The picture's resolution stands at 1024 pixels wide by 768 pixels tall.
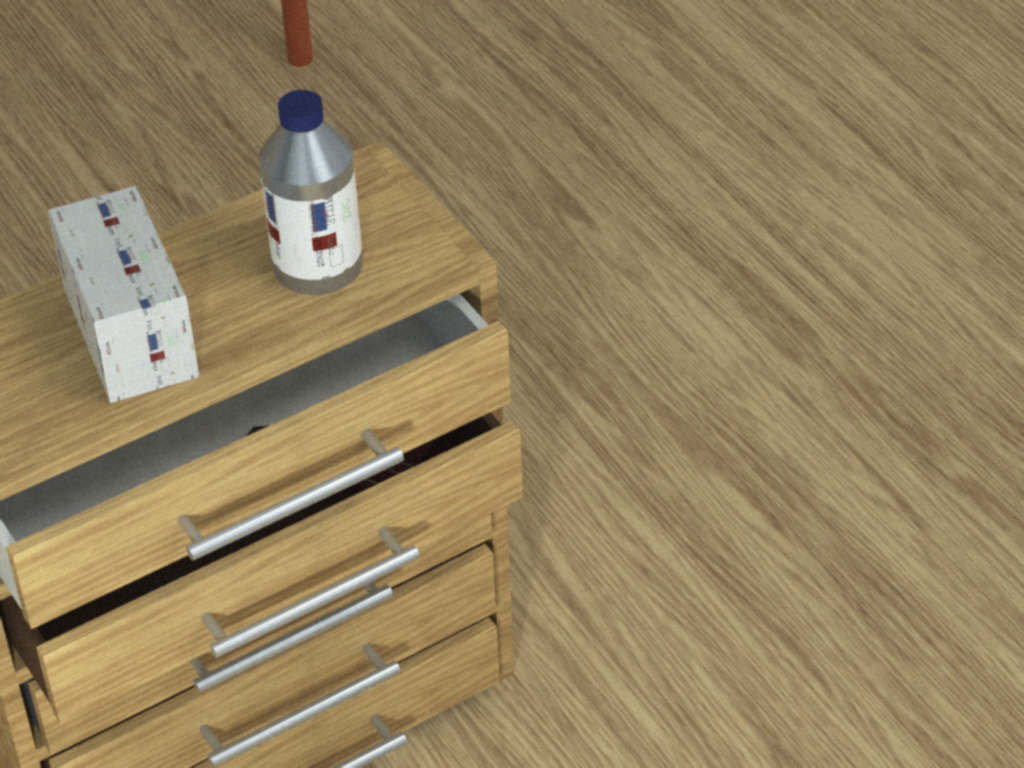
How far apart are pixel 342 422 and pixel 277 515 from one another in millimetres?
82

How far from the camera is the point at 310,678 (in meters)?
1.976

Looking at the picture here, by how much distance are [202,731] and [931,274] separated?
92.5 centimetres

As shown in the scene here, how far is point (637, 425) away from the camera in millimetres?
2351

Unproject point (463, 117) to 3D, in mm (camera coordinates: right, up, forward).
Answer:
(-51, 280, 2671)

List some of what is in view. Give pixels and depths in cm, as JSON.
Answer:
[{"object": "bottle", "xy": [310, 199], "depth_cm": 173.2}]

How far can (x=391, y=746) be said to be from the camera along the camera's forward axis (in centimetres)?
203.2

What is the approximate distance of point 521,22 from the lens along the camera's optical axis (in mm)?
2783

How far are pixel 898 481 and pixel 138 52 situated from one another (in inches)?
39.26

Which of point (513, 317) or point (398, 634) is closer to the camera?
point (398, 634)

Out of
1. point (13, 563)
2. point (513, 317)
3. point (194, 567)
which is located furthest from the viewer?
point (513, 317)

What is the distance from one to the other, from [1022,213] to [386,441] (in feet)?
3.226

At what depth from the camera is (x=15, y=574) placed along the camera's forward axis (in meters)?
1.672

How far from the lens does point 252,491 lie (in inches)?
68.67

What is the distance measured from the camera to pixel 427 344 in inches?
74.20

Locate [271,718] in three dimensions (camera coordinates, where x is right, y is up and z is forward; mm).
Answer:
(-187, -261, 1980)

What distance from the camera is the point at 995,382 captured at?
2377 millimetres

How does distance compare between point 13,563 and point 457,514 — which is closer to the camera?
point 13,563
